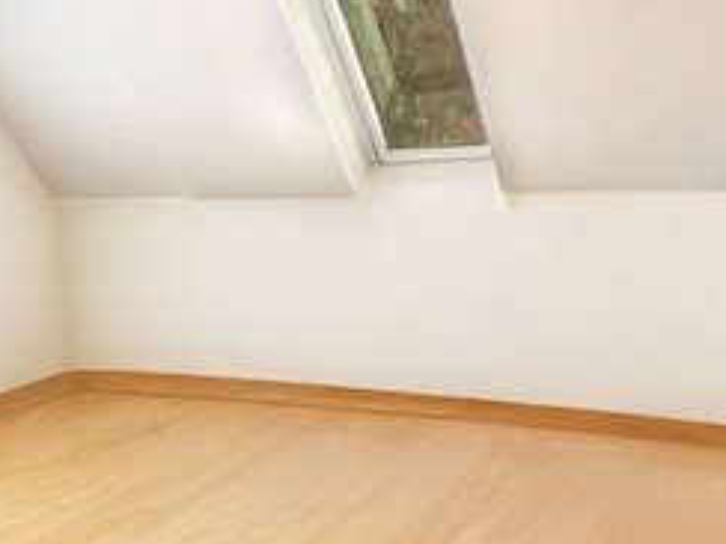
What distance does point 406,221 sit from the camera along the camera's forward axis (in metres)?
4.60

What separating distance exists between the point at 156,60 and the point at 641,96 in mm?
2283

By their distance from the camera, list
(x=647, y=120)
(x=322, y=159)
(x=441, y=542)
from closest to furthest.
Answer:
(x=441, y=542)
(x=647, y=120)
(x=322, y=159)

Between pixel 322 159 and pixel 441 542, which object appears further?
pixel 322 159

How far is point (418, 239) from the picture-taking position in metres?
4.59

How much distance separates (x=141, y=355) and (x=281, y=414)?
111cm

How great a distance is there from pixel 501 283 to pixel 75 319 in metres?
2.68

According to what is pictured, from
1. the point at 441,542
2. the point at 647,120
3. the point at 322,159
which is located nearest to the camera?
the point at 441,542

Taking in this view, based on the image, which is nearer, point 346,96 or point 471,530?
point 471,530

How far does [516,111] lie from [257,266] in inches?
70.9

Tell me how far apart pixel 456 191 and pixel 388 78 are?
670 millimetres

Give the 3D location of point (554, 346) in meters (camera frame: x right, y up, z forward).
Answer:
(0.91, -0.34, 4.35)

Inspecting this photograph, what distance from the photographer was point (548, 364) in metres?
4.37

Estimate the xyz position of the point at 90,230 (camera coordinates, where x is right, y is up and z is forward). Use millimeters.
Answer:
(-1699, 268, 5306)

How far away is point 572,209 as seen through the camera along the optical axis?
13.9ft

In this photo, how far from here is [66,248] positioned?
17.6ft

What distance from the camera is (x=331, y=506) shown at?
11.1 feet

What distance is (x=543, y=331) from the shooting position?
4.36 metres

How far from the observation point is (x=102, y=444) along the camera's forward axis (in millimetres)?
4216

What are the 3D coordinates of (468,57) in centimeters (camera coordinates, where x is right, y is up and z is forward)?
(45, 95, 381)

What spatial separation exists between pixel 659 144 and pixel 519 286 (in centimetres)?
96

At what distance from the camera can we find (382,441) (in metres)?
4.25
